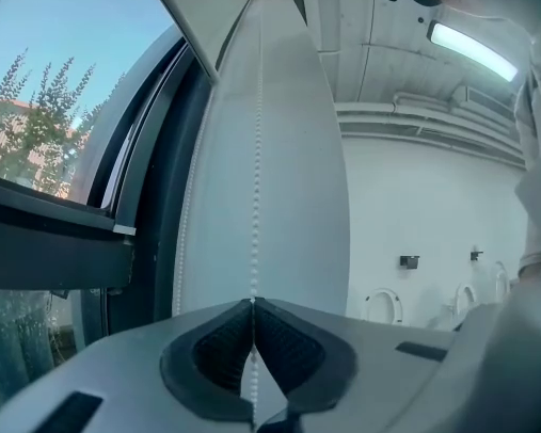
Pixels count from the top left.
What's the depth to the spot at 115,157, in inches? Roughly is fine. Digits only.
8
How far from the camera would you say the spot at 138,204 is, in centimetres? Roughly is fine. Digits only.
17
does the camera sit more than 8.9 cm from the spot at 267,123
yes
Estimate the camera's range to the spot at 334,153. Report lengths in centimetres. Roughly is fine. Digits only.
18
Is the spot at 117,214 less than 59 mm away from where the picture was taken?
no
